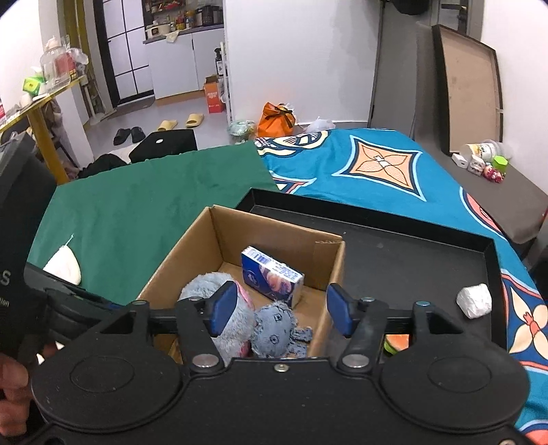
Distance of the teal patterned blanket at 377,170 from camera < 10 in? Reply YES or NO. NO
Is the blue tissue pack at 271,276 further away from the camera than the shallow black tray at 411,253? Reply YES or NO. NO
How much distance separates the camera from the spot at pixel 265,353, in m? 0.23 m
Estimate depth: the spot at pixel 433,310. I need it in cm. 8 cm
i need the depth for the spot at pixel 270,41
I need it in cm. 117 cm
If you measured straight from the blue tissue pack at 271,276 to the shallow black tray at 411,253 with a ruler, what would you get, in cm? 21 cm
